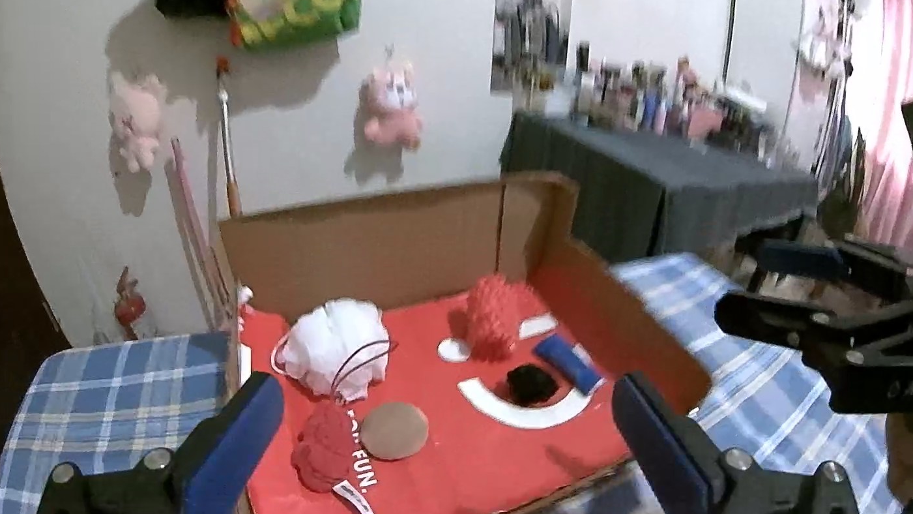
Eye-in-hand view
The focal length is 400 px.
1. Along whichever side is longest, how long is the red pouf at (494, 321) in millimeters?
About 84 millimeters.
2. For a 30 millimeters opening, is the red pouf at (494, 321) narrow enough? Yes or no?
No.
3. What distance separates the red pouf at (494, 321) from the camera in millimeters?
About 365 millimeters.
